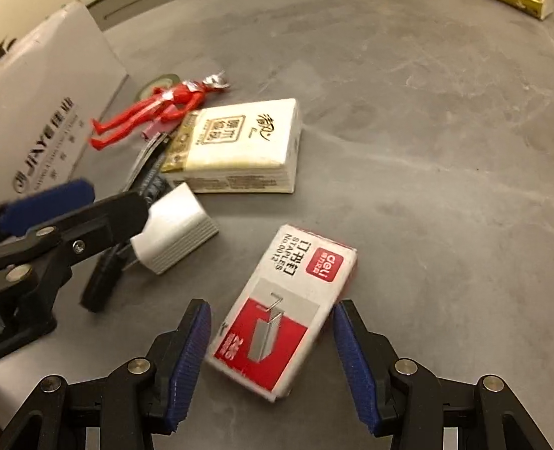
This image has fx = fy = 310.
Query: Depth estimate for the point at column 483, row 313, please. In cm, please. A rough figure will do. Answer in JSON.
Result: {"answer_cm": 11}
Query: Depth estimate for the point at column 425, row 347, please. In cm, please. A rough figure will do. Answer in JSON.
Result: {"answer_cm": 11}
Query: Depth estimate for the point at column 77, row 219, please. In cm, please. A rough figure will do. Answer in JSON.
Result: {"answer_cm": 10}
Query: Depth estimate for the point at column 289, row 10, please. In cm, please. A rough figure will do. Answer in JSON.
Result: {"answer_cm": 30}
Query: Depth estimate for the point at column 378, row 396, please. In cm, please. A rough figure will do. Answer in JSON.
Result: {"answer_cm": 7}
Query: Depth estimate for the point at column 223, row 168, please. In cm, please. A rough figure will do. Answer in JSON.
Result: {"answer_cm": 16}
